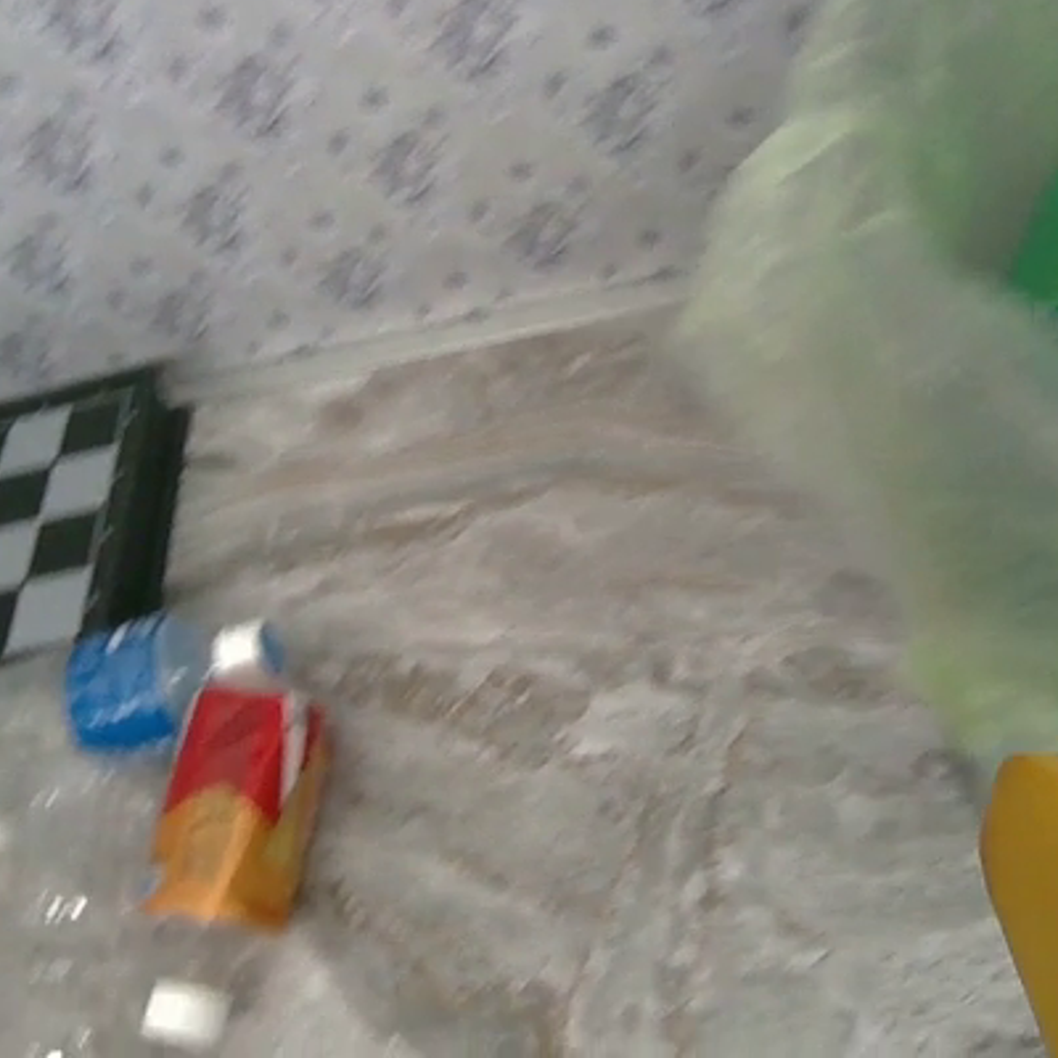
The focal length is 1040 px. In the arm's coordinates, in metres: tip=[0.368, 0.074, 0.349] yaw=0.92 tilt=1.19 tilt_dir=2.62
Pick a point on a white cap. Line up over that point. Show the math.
White cap: at (183, 1011)
Where the gripper would land: below the image
Offset right in the image ≈ -0.209 m
Offset up in the image ≈ 0.056 m
Image right, in the arm's axes = (cos(yaw), sin(yaw)) = (cos(0.92), sin(0.92)) = (0.606, 0.796)
Image up, in the arm's axes = (-sin(yaw), cos(yaw)) = (-0.796, 0.606)
Move = offset right · image right + offset up · image up = -0.209 · (0.606, 0.796) + 0.056 · (-0.796, 0.606) = (-0.171, -0.132) m
New position = tip + move = (0.368, 0.074) + (-0.171, -0.132) = (0.197, -0.058) m
Distance to move = √((-0.171)² + (-0.132)²) = 0.216 m
Lined up before moving (within 0.02 m)? 0.216 ≥ 0.02, so no
